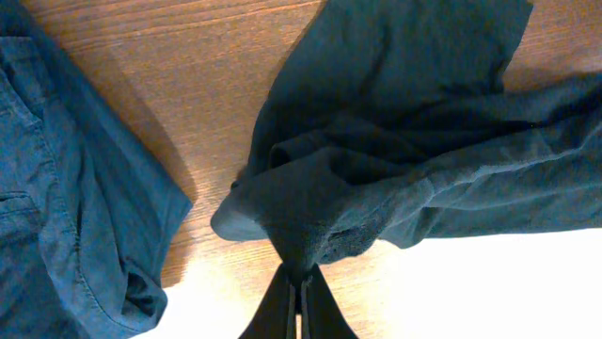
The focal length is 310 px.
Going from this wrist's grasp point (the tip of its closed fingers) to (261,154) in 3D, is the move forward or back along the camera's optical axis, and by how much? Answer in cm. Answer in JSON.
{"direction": "forward", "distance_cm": 13.6}

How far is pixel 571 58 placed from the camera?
0.784 feet

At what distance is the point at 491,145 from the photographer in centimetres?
22.2

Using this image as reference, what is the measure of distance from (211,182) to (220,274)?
3.19 inches

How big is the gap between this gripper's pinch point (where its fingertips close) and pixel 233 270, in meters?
0.182

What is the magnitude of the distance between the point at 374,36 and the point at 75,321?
0.296 metres

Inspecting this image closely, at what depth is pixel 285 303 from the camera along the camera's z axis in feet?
0.222

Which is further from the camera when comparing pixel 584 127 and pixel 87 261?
pixel 584 127

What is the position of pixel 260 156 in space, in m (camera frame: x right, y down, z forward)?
(-0.032, -0.010, 0.231)

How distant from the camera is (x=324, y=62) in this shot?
224 mm

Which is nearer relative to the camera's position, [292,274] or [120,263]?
[292,274]

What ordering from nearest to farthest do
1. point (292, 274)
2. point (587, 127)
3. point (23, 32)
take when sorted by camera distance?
point (292, 274)
point (23, 32)
point (587, 127)

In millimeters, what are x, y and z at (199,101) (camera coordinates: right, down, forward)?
(-77, -52, 230)

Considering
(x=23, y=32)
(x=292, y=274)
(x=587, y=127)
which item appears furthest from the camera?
(x=587, y=127)

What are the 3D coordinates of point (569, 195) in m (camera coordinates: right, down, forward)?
(0.219, 0.021, 0.247)

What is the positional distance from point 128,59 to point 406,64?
20.5cm

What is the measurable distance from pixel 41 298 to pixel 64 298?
0.026 m

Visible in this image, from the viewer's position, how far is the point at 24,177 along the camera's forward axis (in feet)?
0.638

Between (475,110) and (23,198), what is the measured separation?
13.37 inches

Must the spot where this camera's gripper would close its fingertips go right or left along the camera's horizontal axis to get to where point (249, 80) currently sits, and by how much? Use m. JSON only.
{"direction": "left", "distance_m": 0.038}

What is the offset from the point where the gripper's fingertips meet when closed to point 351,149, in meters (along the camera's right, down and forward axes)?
(0.037, -0.049, 0.125)

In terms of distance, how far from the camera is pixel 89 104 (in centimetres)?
20.6

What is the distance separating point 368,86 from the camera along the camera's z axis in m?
0.228

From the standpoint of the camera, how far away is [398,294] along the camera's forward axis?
0.898 feet

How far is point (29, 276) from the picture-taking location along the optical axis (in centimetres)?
22.1

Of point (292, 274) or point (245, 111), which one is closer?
point (292, 274)

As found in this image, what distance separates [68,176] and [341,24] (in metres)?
0.212
